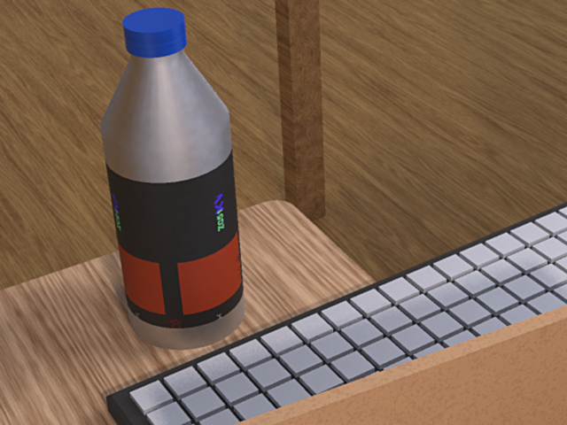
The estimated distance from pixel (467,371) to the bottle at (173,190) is 7.8 inches.
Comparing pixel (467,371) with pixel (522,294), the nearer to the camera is pixel (467,371).
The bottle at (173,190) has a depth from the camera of 22.4 inches.
